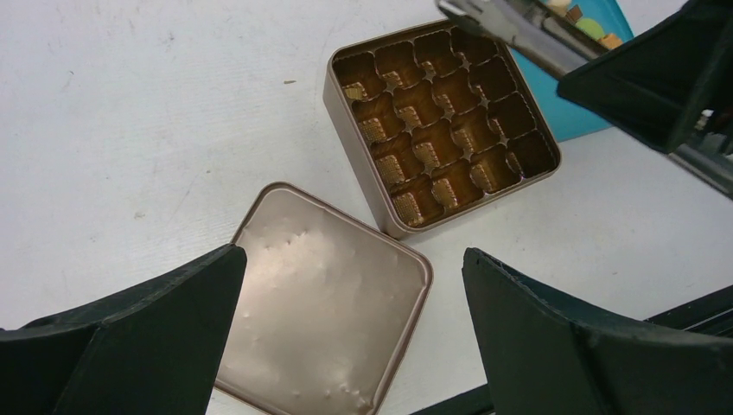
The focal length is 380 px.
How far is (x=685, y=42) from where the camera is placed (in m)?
0.174

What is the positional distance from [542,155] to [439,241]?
0.135 m

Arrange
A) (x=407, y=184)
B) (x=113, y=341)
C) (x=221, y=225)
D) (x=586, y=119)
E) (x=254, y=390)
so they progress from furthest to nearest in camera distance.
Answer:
(x=586, y=119)
(x=407, y=184)
(x=221, y=225)
(x=254, y=390)
(x=113, y=341)

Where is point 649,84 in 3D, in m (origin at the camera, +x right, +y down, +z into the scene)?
(0.150, -0.067, 0.194)

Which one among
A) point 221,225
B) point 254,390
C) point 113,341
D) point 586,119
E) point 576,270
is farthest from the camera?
point 586,119

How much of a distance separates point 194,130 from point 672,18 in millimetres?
360

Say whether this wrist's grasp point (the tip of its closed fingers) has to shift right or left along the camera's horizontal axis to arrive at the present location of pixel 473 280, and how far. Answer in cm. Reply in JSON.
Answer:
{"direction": "right", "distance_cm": 4.5}

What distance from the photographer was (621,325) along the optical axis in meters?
0.073

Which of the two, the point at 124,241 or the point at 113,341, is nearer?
the point at 113,341

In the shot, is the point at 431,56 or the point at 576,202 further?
the point at 576,202

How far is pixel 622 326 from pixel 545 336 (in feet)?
0.048

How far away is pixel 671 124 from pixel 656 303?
314 mm

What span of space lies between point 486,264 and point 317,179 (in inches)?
10.57

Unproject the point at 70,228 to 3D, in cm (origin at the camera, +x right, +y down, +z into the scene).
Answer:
(-25.7, 1.4, 32.3)

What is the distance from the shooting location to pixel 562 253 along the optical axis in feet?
1.323

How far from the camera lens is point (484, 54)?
392 mm

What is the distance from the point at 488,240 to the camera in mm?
391

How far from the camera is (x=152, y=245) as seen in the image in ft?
1.092

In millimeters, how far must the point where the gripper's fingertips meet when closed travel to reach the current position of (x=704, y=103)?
178

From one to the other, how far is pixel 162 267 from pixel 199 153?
111 millimetres

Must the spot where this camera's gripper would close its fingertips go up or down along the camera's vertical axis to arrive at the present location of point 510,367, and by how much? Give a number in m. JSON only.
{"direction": "down", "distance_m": 0.025}

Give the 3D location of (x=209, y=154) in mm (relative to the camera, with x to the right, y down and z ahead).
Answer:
(-149, -56, 358)

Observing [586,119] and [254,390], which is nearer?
[254,390]

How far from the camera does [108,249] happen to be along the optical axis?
1.068ft

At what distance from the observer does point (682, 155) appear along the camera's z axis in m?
0.206

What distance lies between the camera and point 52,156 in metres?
0.332

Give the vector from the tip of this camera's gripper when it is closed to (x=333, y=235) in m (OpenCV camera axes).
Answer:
(-0.025, 0.005, 0.211)
